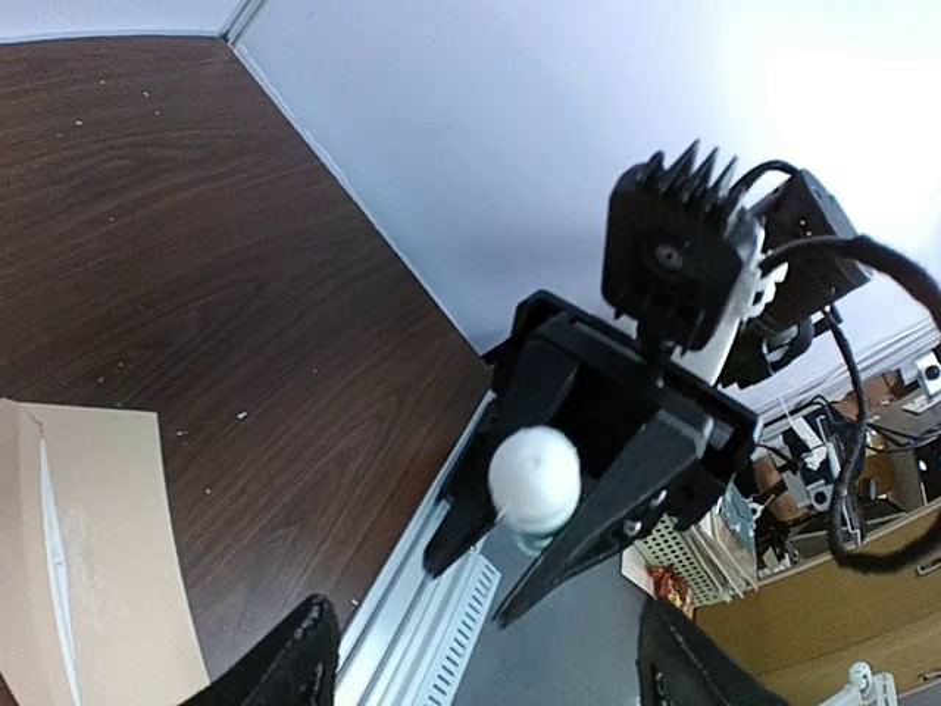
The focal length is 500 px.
- Please estimate how far the envelope @ (96,621) lies ahead of the gripper tips along its pointing axis.
- ~6.7 cm.
- Horizontally speaking, is the envelope @ (96,621) right of the tool tip? Answer yes or no.
- No.
- Up or down from the gripper's aim in the wrist cam: how far to the envelope @ (96,621)?
- 14.9 cm down.
